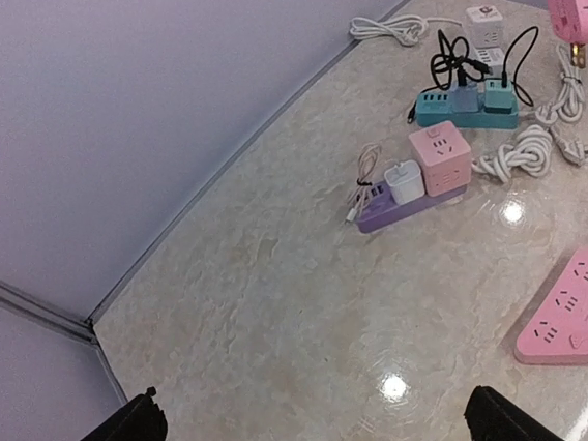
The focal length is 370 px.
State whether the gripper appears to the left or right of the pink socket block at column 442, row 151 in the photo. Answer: left
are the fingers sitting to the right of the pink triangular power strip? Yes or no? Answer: No.
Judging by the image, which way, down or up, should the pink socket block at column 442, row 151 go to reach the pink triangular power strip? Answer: down
